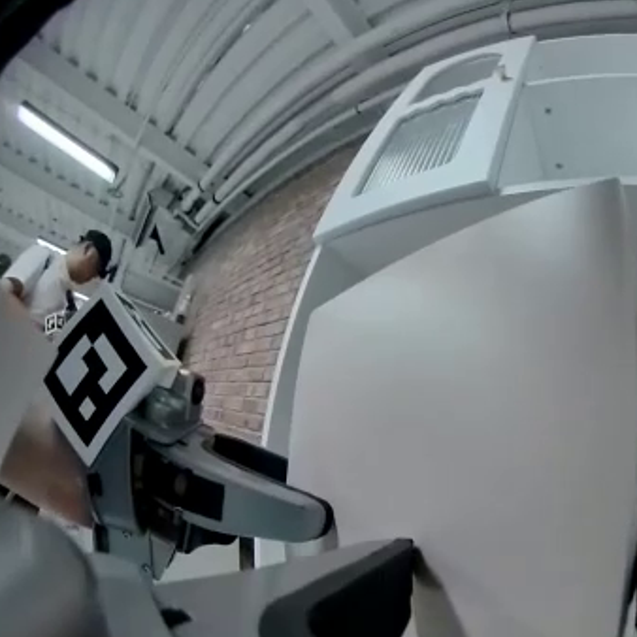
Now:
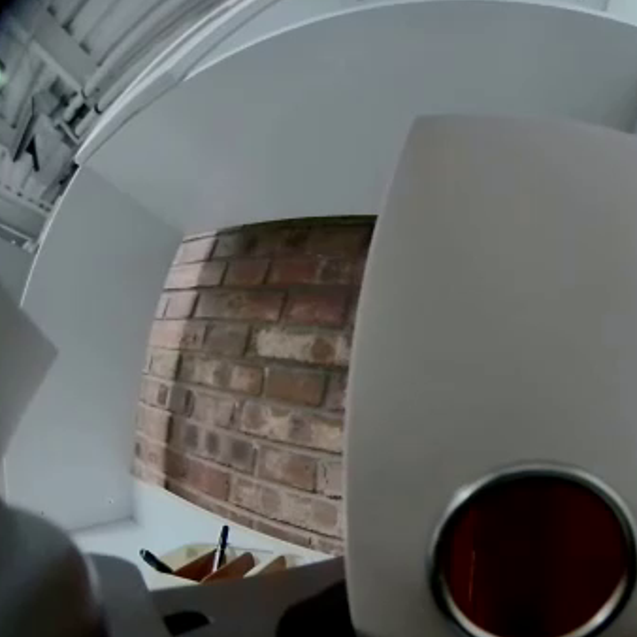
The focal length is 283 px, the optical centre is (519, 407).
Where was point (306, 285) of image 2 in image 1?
hidden
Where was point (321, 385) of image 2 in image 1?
hidden
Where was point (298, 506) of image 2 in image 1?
hidden
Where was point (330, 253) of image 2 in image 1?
hidden
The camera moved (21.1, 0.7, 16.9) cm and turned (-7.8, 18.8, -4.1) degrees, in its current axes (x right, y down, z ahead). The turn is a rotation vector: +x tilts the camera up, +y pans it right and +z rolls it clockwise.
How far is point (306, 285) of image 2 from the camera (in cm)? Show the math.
In image 1: hidden, so can't triangulate
Estimated depth ≈ 35.5 cm
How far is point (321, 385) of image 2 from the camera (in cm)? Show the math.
In image 1: hidden, so can't triangulate
Estimated depth ≈ 35.0 cm
